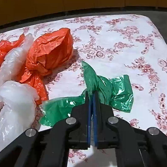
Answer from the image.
**Out of the spot at (165, 110) and the spot at (143, 35), which is closer in?**
The spot at (165, 110) is closer to the camera.

**Between the spot at (62, 34) and the spot at (80, 38), which is nearer the lens?**
It looks like the spot at (62, 34) is nearer.

**Which of the spot at (106, 36) or the spot at (69, 103) is the shorter distance from the camera?**
The spot at (69, 103), by the look of it.

**Estimate the true distance between the spot at (106, 36) and the spot at (80, 38).**
Somewhere around 5.6 cm.

**What's the distance from my viewpoint to the spot at (111, 144)?**
It's about 6.9 cm away.

